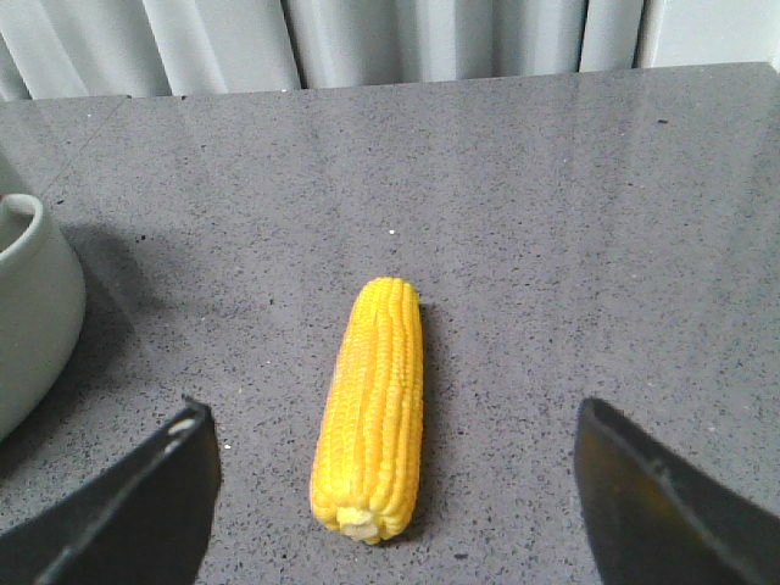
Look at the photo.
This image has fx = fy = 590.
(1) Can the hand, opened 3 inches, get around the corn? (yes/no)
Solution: Yes.
